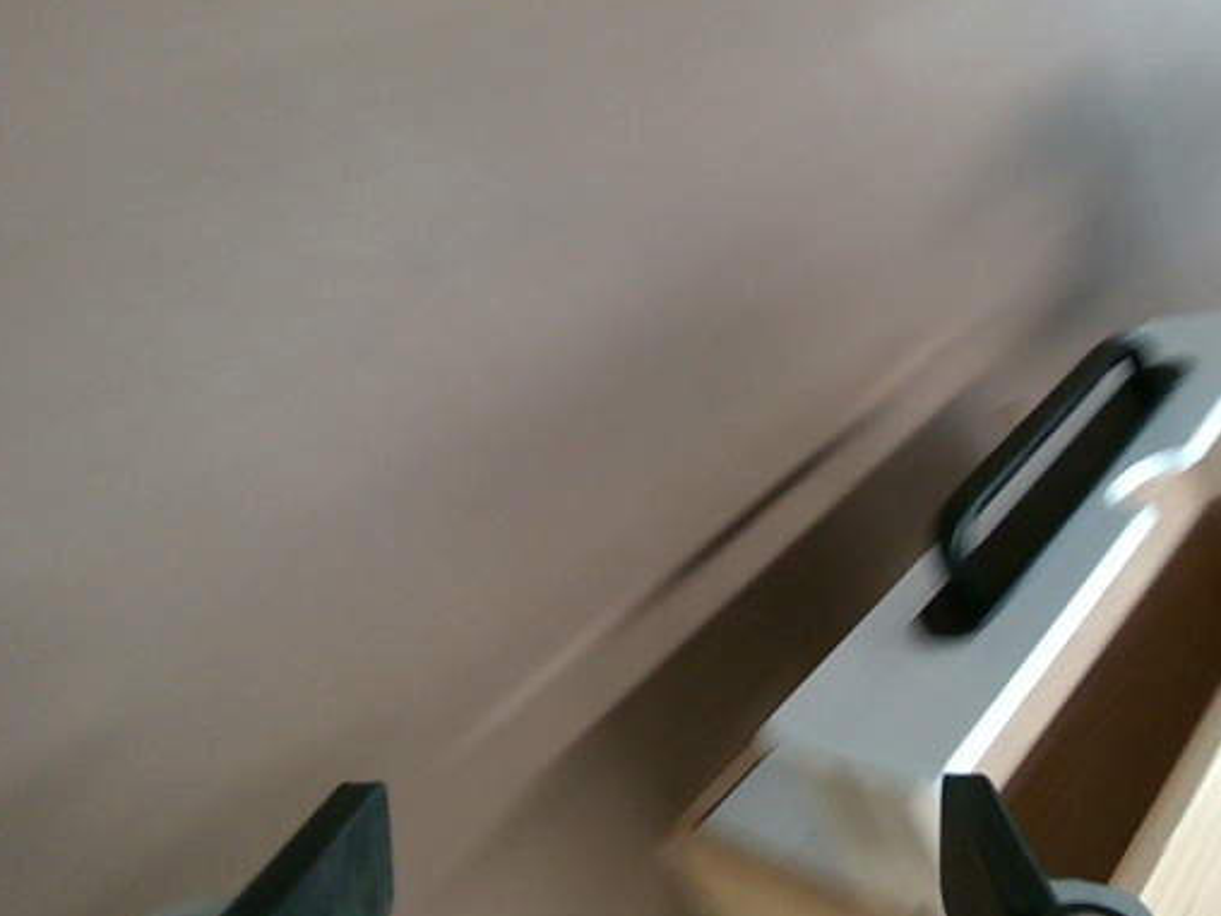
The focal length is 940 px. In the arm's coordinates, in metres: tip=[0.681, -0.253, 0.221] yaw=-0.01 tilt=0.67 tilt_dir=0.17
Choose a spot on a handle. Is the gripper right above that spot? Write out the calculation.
Handle: pixel (986, 570)
Spot straight below the gripper: (330, 630)
Gap right in the picture ≈ 0.192 m
Gap up in the picture ≈ 0.018 m
Picture right, in the arm's axes = (cos(yaw), sin(yaw)) = (cos(-0.01), sin(-0.01)) = (1.000, -0.010)
Picture up, in the arm's axes = (-sin(yaw), cos(yaw)) = (0.010, 1.000)
Move = gap right × picture right + gap up × picture up = 0.192 × (1.000, -0.010) + 0.018 × (0.010, 1.000) = (0.192, 0.016) m
New position = tip + move = (0.681, -0.253) + (0.192, 0.016) = (0.873, -0.237) m
Length of the move = √(0.192² + 0.016²) = 0.193 m
Lined up (within 0.02 m)? 0.193 ≥ 0.02, so no
